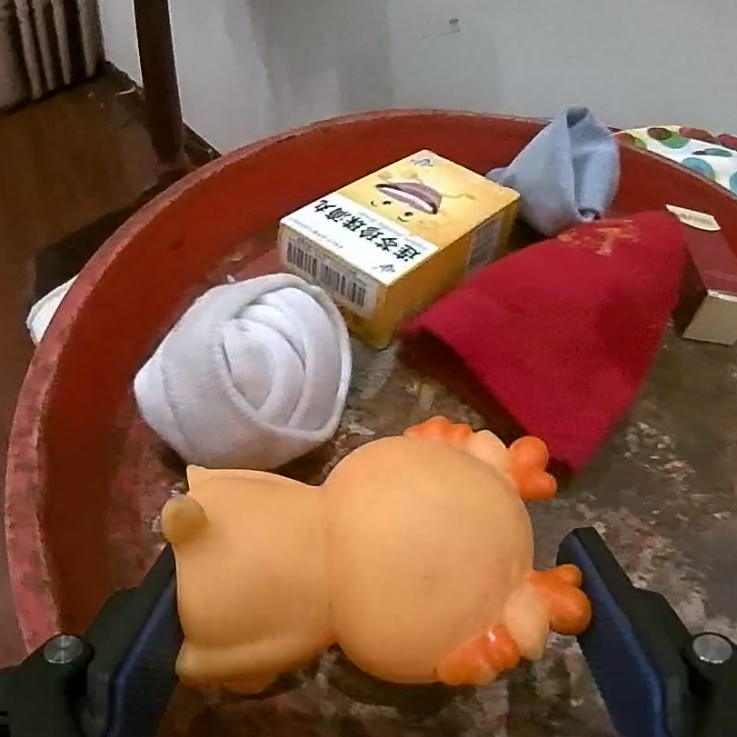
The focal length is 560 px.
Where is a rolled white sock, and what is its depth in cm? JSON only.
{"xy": [252, 368], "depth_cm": 12.6}
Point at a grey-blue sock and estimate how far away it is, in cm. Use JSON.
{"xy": [570, 168], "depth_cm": 19.4}
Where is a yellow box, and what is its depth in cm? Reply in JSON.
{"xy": [397, 241], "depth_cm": 18.3}
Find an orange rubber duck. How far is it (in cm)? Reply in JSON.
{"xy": [379, 563], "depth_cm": 9.3}
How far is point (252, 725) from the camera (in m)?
0.112
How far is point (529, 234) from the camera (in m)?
0.226
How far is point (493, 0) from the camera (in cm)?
48.0
